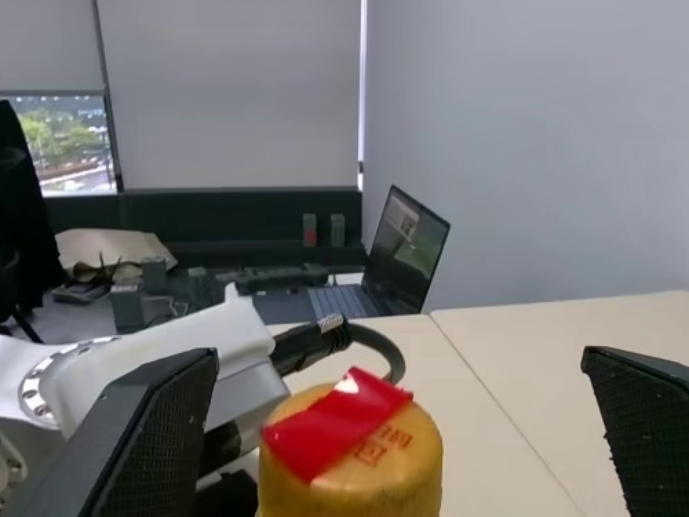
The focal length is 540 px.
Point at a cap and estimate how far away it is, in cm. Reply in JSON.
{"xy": [347, 492], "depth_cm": 7.8}
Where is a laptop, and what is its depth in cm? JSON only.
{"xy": [404, 244], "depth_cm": 96.9}
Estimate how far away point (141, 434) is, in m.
0.069
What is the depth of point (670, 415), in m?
0.077
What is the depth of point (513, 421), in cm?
50.0
